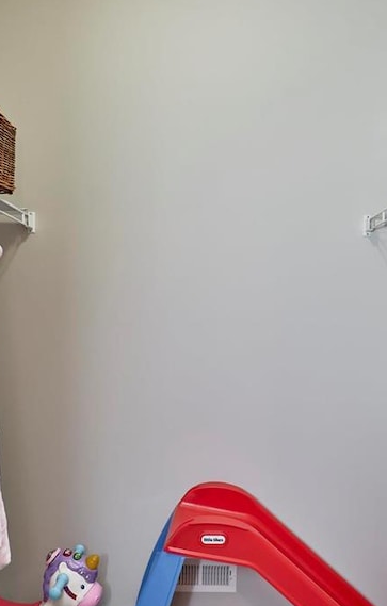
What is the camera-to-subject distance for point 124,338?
7.16 ft

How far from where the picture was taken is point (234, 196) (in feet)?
7.18

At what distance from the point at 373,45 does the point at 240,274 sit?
1.04 meters

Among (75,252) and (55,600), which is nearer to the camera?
(55,600)

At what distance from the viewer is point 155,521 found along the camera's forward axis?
2.16m

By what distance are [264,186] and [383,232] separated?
507 mm

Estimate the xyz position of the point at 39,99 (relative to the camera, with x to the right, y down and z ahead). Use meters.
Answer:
(-0.60, -0.79, 2.20)

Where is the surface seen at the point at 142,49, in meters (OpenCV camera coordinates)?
(-0.20, -0.99, 2.20)

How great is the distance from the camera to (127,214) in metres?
2.19

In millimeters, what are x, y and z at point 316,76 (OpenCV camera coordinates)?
(486, -894, 2195)

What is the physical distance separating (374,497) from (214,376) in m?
0.82

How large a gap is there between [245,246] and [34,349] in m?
0.94

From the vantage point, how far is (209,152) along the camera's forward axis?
7.18ft

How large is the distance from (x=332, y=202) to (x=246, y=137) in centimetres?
43

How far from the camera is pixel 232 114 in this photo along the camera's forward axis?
2.19m

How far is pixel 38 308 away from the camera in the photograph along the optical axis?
2189mm

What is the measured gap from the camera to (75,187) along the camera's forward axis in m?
2.20

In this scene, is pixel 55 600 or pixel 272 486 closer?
pixel 55 600

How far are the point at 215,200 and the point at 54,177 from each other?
642mm

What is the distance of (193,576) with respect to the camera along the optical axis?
215 centimetres
